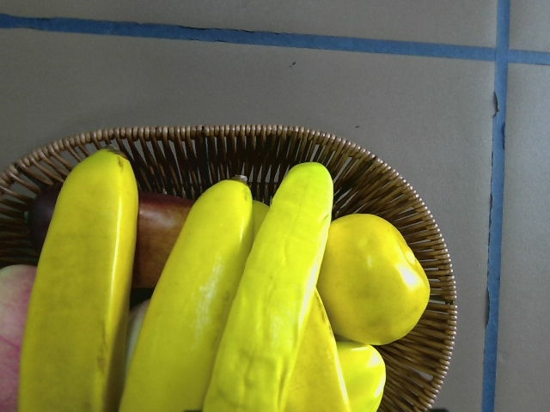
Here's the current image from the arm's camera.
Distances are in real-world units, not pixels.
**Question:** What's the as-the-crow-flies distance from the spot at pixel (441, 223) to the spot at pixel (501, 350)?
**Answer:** 10.8 centimetres

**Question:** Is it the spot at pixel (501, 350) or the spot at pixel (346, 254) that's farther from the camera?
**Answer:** The spot at pixel (501, 350)

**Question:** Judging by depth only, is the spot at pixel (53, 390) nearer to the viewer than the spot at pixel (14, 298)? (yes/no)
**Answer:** Yes

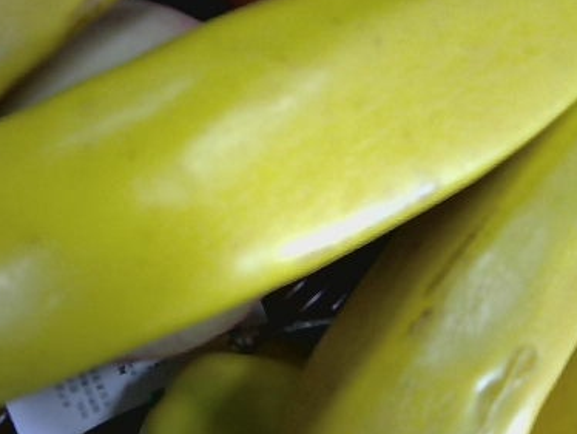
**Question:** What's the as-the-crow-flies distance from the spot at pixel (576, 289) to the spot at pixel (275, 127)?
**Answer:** 5.4 centimetres

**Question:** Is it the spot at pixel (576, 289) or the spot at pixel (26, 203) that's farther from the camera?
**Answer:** The spot at pixel (576, 289)

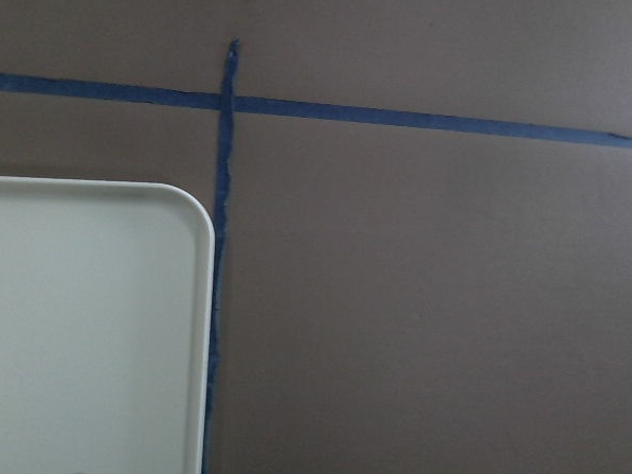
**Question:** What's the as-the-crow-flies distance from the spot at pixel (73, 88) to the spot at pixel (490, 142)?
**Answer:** 27.5 centimetres

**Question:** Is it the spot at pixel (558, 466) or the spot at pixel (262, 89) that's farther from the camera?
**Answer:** The spot at pixel (558, 466)

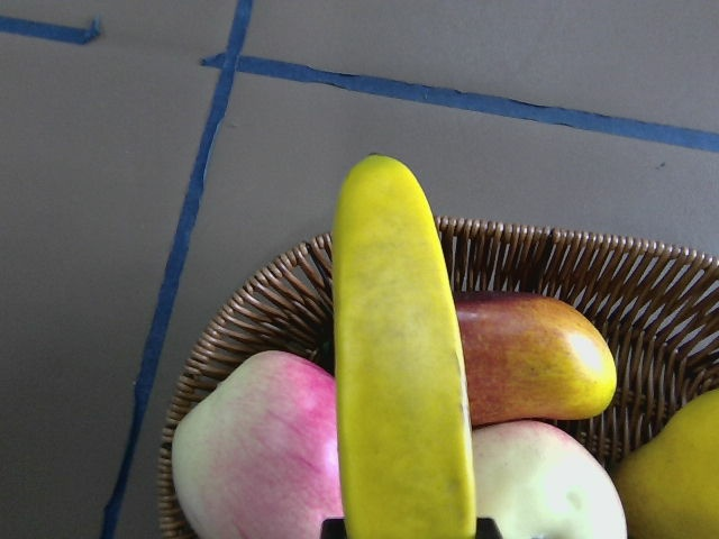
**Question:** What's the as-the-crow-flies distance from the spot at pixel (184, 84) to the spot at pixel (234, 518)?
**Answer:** 23.9 centimetres

